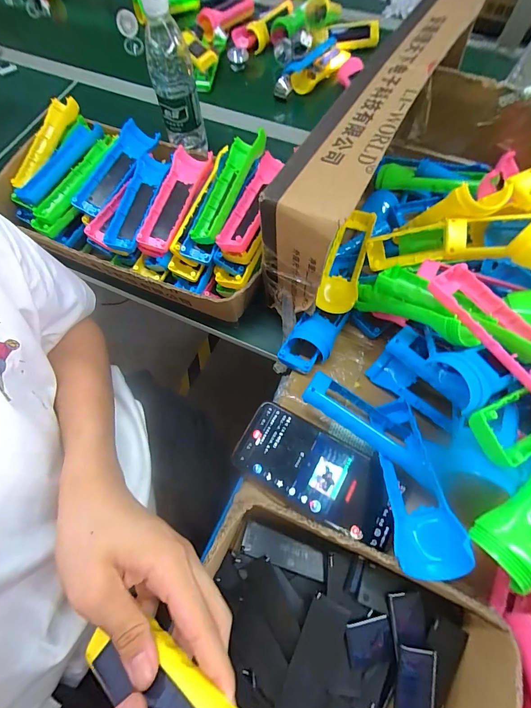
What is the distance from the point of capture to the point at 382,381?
393 mm

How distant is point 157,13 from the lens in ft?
1.324

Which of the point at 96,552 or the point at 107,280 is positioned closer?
the point at 96,552

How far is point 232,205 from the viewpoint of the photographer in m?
0.400

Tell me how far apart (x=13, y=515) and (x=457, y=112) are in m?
0.679

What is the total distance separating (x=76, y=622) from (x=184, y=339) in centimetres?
110.1

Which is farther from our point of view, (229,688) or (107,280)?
(107,280)

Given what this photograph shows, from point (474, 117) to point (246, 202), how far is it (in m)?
0.348

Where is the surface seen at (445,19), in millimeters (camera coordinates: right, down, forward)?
(210, -392, 378)

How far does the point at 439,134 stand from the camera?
0.499 metres

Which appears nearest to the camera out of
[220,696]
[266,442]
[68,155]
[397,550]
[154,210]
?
[220,696]

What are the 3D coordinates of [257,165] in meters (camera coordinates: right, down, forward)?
(-0.011, -0.247, 0.423)

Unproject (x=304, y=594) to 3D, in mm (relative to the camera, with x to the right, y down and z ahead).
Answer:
(33, 206, 296)

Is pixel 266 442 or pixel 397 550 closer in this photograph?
pixel 397 550

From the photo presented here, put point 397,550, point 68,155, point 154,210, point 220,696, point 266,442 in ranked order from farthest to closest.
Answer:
point 68,155 → point 154,210 → point 266,442 → point 397,550 → point 220,696

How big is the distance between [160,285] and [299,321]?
0.185m

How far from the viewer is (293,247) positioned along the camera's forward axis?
12.69 inches

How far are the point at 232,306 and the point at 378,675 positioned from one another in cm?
36.6

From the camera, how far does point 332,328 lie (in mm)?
400

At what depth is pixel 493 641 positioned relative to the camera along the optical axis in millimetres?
254

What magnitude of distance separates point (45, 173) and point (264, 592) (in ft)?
1.982

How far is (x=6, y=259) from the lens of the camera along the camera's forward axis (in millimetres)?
249

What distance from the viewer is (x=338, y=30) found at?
0.735 meters
